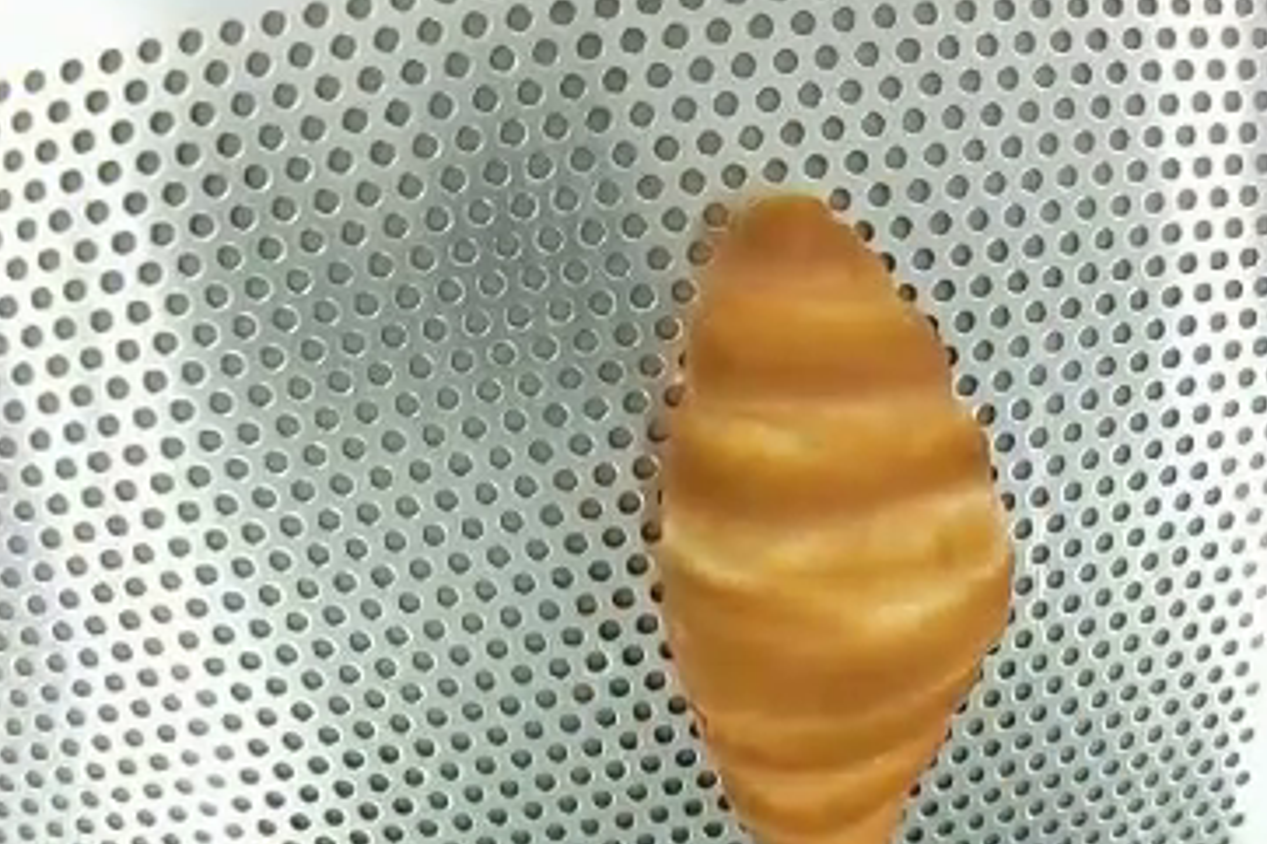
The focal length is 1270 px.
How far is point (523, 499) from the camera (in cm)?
25.3
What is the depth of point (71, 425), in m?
0.234
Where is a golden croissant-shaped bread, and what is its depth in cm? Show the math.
Location: (827, 537)
Edges: (655, 573), (1002, 504)
Size in the image = √((1002 - 655)² + (573 - 504)²) = 354 px
Real size ≈ 6.6 cm
Depth = focal length · real size / size in the image = 1270 · 6.6 / 354 = 23.7 cm
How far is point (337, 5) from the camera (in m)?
0.211
